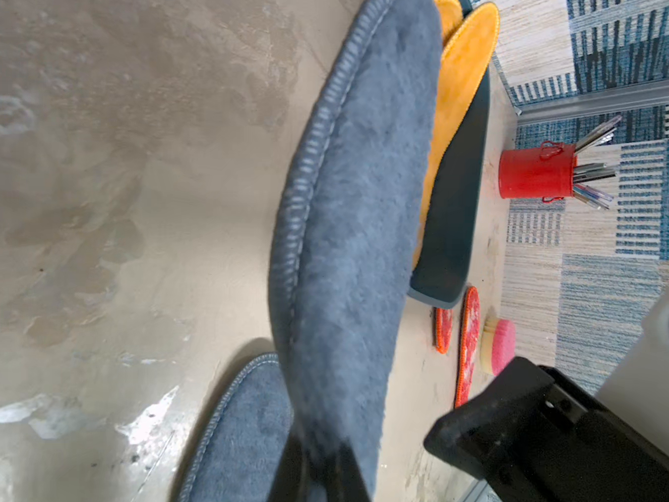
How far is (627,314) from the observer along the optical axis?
0.66 metres

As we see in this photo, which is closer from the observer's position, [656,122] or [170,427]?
[170,427]

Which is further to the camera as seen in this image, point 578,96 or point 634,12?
point 578,96

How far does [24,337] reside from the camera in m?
0.12

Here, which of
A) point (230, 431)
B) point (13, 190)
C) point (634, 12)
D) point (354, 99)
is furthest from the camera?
point (634, 12)

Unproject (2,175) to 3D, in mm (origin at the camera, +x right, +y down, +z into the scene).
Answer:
(-119, -25, 115)

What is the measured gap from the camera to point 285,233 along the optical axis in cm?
7.7

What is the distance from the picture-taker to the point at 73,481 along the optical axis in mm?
140

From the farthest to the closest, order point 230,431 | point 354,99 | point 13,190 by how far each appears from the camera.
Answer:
point 230,431
point 13,190
point 354,99

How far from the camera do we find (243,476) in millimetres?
207

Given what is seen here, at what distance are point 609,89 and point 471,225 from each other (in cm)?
61.4

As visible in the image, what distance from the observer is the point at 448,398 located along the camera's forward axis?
1.679ft

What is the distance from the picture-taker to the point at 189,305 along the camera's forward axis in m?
0.17

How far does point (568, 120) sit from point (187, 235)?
2.728 ft

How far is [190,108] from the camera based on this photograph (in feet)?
0.55

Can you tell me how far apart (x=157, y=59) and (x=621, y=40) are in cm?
74.0

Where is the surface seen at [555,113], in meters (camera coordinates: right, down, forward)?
(0.471, -0.276, 0.739)

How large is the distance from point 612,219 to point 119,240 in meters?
0.85

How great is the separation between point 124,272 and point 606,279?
2.704 feet

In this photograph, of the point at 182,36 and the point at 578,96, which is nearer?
the point at 182,36

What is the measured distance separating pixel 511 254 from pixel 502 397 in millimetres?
694

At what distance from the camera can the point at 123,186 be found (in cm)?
14.6

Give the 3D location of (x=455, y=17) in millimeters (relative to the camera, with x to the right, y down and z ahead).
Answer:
(101, -183, 282)
